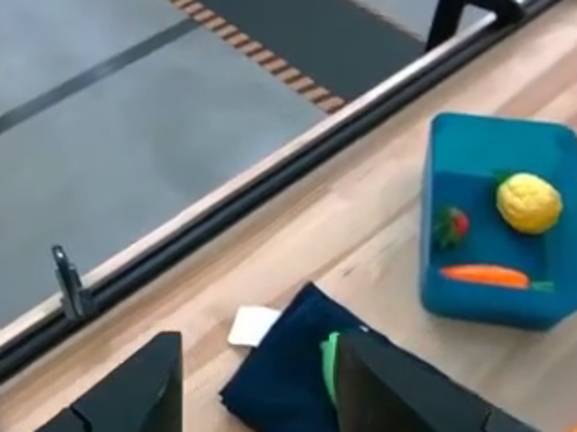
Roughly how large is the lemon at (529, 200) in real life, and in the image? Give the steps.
Real size ≈ 5.2 cm
Endpoints: (529, 174), (529, 233)
Apparent size = 233 − 174 = 59 px
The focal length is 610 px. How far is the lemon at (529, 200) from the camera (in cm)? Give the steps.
Depth = focal length × real size / apparent size = 610 × 5.2 / 59 = 53.8 cm
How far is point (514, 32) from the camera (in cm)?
72.4
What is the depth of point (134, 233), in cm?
165.3
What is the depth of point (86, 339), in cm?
51.3
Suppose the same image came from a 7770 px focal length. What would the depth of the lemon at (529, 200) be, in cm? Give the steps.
Depth = focal length × real size / apparent size = 7770 × 5.2 / 59 = 684.8 cm
